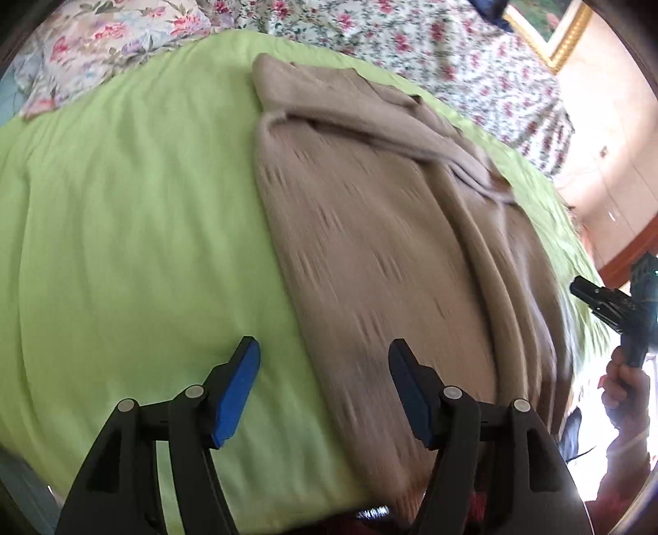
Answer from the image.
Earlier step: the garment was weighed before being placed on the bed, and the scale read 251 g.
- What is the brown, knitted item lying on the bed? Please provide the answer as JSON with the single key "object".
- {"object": "sweater"}
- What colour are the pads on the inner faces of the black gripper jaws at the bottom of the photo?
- Blue
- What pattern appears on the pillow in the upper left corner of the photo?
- A floral pattern
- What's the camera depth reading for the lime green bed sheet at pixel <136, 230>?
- Estimated at 4.6 inches.
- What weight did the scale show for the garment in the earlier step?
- 251 g
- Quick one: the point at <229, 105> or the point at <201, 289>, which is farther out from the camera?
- The point at <229, 105> is further.
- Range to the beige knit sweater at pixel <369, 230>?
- 6.9 inches or so.
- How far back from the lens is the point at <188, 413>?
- Roughly 2.4 inches from the viewpoint.
